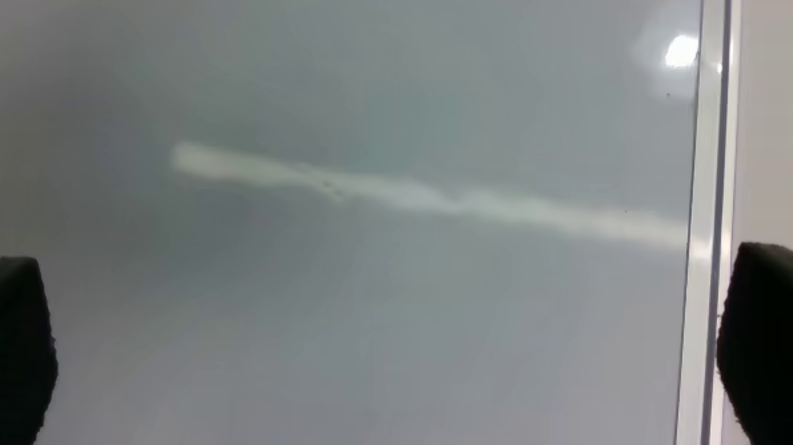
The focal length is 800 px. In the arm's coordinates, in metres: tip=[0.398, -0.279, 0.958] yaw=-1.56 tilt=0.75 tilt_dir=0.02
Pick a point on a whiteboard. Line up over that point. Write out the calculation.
Whiteboard: pixel (340, 72)
Where the gripper would land: (383, 392)
Offset right in the picture ≈ -0.016 m
Offset up in the picture ≈ 0.132 m
Picture right, in the arm's axes = (cos(yaw), sin(yaw)) = (cos(-1.56), sin(-1.56)) = (0.011, -1.000)
Picture up, in the arm's axes = (-sin(yaw), cos(yaw)) = (1.000, 0.011)
Move = offset right · picture right + offset up · picture up = -0.016 · (0.011, -1.000) + 0.132 · (1.000, 0.011) = (0.132, 0.017) m
New position = tip + move = (0.398, -0.279) + (0.132, 0.017) = (0.530, -0.262) m
Length of the move = √(0.132² + 0.017²) = 0.133 m
Lined up before moving (within 0.02 m)? 0.133 ≥ 0.02, so no
